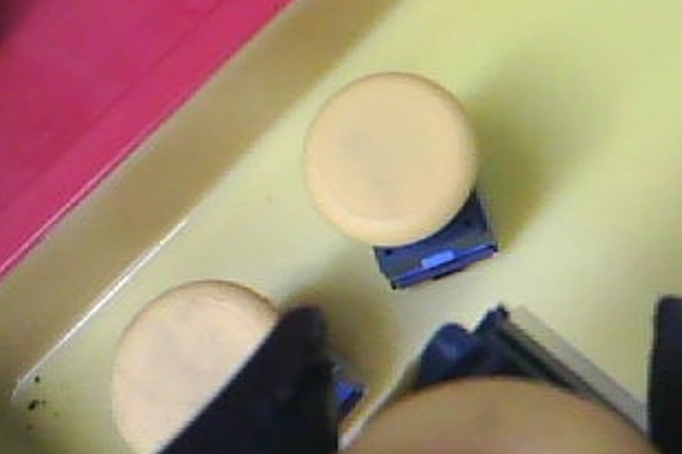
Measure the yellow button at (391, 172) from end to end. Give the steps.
True size: about 3.8 cm
Edges: (391, 73), (391, 244)
Size in the image = 244 - 73 = 171 px
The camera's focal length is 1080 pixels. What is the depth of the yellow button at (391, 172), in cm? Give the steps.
Depth = focal length * true size / size in the image = 1080 * 3.8 / 171 = 24.0 cm
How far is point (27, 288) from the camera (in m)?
0.284
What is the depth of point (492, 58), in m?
0.317
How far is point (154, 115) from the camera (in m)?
0.288
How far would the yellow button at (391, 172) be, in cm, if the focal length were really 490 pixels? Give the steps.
Depth = focal length * true size / size in the image = 490 * 3.8 / 171 = 10.9 cm
